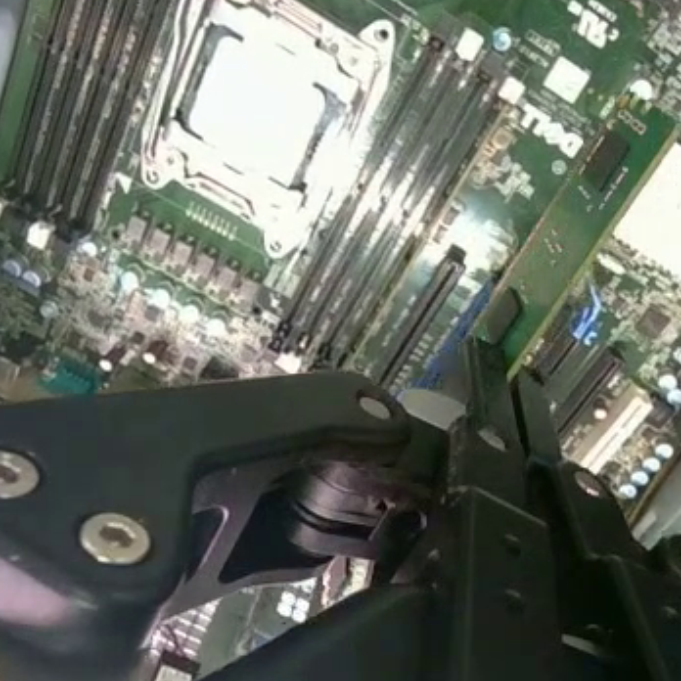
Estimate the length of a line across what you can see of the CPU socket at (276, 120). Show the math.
Actual span ~ 8.0 cm
Endpoints: (160, 80), (362, 150)
Span in pixels = sqrt((362 - 160)**2 + (150 - 80)**2) = 214 px
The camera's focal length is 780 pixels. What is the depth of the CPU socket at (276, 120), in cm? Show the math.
Distance = focal length * actual span / span in pixels = 780 * 8.0 / 214 = 29.2 cm
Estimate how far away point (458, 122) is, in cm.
29.6
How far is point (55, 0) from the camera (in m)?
0.281
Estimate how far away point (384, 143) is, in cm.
30.2
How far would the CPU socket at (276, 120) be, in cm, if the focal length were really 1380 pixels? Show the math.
Distance = focal length * actual span / span in pixels = 1380 * 8.0 / 214 = 51.6 cm
